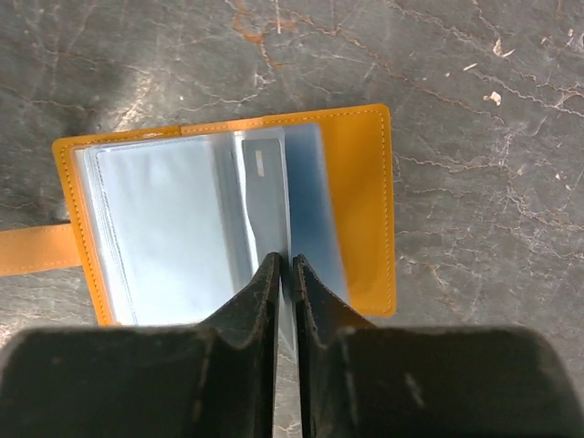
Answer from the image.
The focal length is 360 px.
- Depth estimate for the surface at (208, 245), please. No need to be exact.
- 7 inches.
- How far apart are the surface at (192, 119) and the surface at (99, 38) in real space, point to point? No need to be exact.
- Straight line: 2 inches.
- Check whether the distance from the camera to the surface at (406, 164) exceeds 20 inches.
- No.
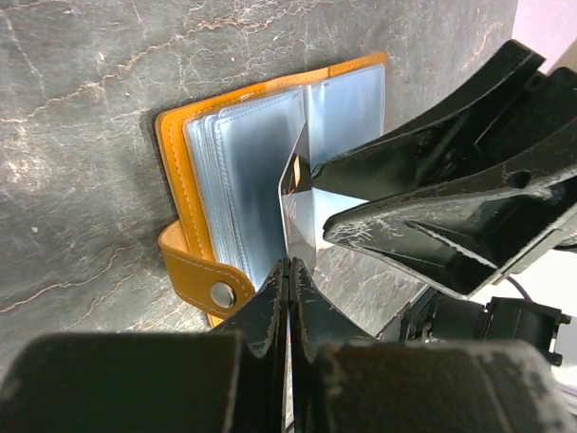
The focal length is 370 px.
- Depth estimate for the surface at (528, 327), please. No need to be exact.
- 16 inches.
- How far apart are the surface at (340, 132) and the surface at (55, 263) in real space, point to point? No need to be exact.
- Straight line: 6 inches.
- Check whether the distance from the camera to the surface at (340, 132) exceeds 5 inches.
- Yes.
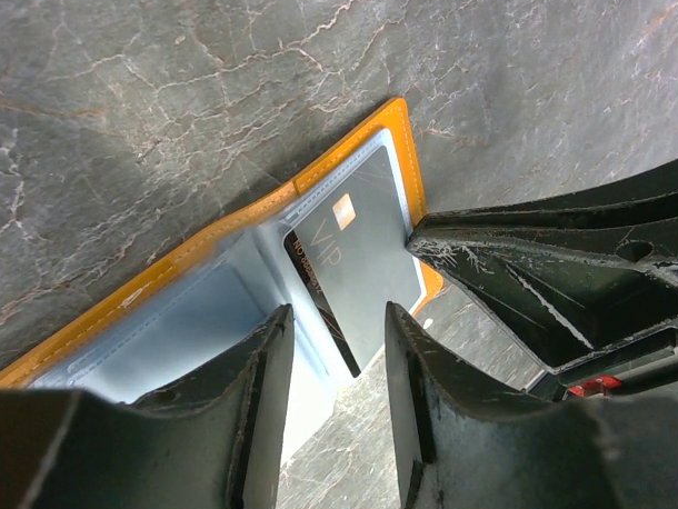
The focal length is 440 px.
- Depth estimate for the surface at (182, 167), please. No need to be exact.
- 5 inches.
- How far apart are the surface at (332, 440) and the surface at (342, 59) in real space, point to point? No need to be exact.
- Straight line: 7 inches.
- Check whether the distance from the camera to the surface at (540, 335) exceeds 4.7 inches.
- Yes.
